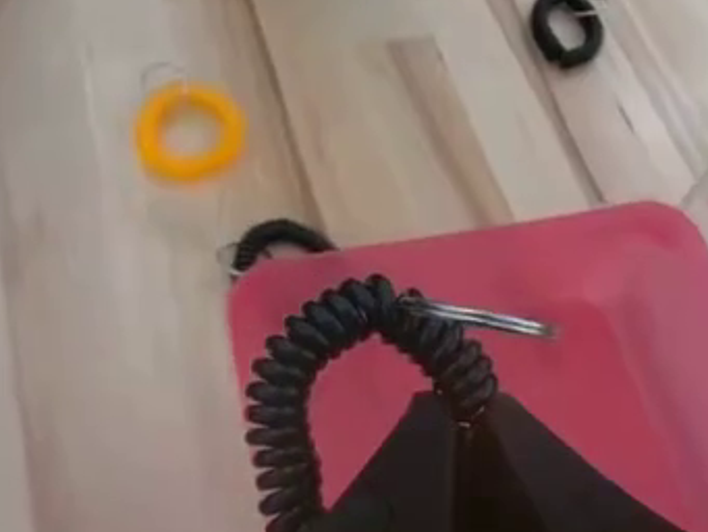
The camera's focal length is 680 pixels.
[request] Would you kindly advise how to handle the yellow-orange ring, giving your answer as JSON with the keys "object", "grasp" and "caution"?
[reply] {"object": "yellow-orange ring", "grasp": "close the fingers gently on one side of the band", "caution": "avoid snagging the thin metal loop attached to it"}
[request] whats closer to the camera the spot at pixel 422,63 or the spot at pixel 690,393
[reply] the spot at pixel 690,393
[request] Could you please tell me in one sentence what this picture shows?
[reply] A black coiled keychain with a metal ring is held by a dark gripper over a pinkish-red container, with more coiled rings lying on a wooden surface.
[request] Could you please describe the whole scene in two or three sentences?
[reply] The view looks down on a light wooden surface with a pinkish-red container on it. A dark gripper at the bottom edge holds a black coiled band with a metal ring above the container. A yellow-orange ring and two other black rings lie on the wood around it.
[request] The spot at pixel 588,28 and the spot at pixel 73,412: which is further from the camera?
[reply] the spot at pixel 588,28
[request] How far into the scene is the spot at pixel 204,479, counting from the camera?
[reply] 264 millimeters
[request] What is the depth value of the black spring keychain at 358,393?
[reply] 283 millimeters
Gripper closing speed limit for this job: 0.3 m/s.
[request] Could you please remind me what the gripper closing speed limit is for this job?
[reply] 0.3 m/s
